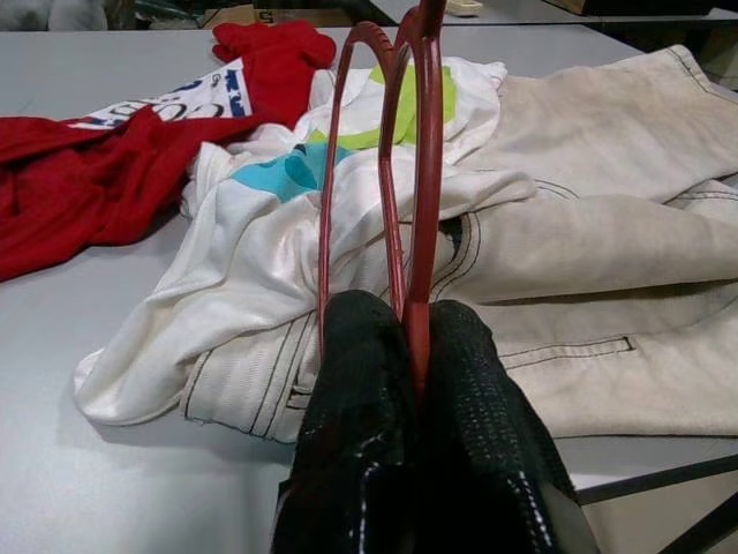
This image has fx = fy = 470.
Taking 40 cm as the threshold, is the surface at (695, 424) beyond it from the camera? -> nope
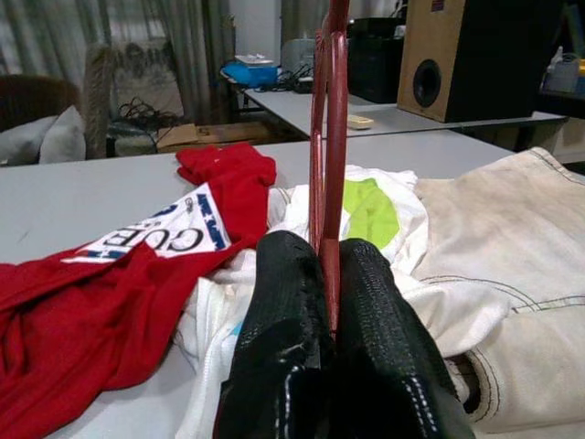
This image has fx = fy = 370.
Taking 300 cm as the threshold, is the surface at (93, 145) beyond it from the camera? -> nope
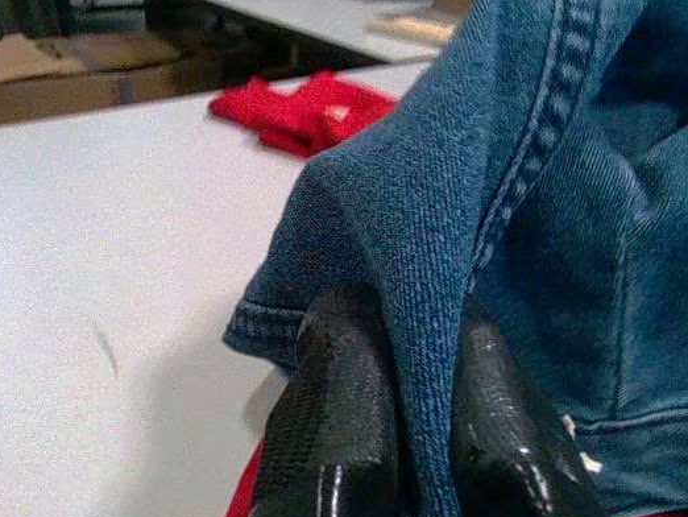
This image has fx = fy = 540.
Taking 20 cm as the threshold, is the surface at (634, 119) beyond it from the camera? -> nope
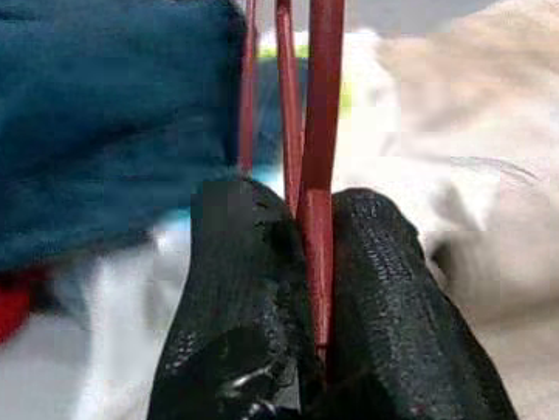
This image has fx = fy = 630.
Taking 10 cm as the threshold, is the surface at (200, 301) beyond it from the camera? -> nope
